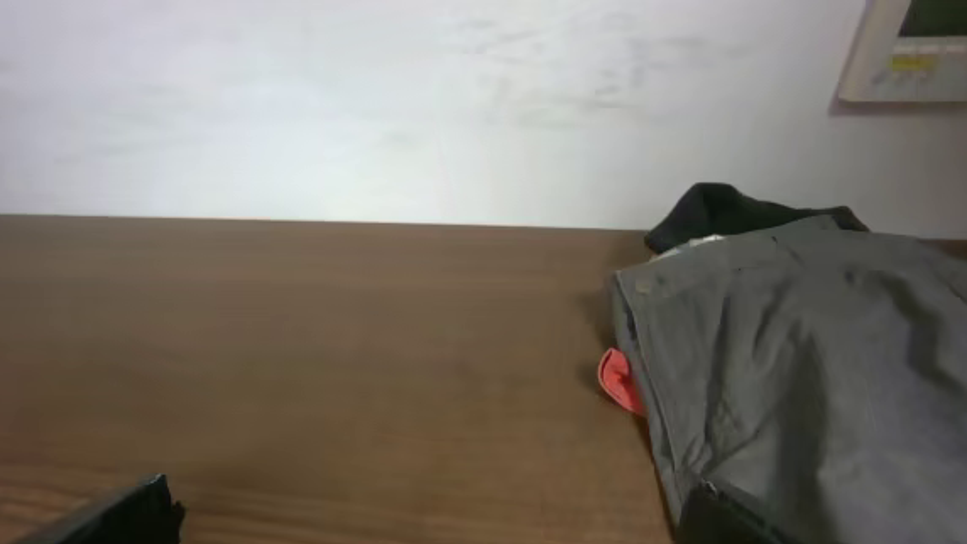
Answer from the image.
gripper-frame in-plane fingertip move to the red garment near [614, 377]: right 4.9 inches, down 5.1 inches
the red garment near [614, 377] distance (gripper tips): 12.0 inches
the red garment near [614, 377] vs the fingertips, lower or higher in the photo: higher
